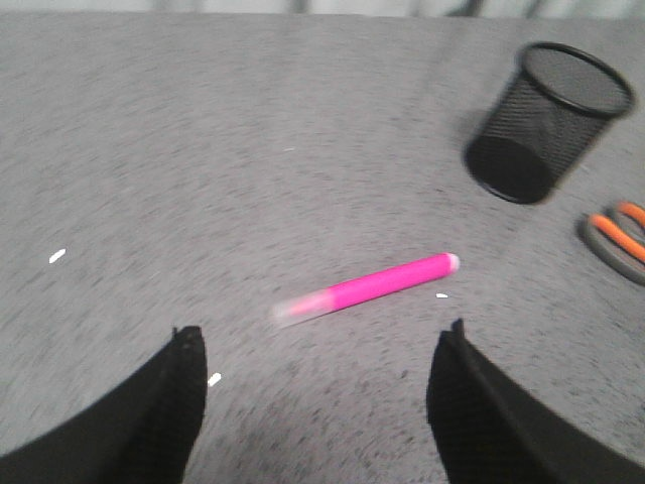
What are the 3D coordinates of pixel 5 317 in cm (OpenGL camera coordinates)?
(-16.3, -4.9, -25.8)

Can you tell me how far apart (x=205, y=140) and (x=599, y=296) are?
30.5 cm

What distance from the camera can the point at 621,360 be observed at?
0.32m

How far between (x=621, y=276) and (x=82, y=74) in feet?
1.43

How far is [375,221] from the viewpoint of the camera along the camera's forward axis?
0.36 m

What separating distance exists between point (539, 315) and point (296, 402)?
17.6 cm

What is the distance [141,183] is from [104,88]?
0.337ft

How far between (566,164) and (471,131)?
0.10 meters

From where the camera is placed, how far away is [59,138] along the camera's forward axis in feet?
1.12

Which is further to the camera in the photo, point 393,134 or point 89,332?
point 393,134

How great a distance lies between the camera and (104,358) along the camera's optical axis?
0.836 feet

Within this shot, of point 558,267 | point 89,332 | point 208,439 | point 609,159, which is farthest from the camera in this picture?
point 609,159

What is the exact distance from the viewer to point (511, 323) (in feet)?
1.06

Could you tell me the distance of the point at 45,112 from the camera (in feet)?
1.16

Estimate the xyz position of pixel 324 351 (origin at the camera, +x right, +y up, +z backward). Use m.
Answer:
(0.001, -0.073, -0.283)

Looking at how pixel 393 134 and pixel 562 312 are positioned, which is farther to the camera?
pixel 393 134

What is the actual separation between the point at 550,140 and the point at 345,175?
152 millimetres

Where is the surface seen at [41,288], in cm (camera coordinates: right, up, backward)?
(-15.2, -3.6, -27.1)

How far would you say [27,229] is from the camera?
0.29 metres

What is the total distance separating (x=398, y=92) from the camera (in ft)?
1.54

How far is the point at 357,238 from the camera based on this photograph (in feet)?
1.12

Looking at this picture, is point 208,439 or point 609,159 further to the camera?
point 609,159

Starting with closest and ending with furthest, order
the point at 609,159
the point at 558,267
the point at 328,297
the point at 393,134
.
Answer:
the point at 328,297, the point at 558,267, the point at 393,134, the point at 609,159
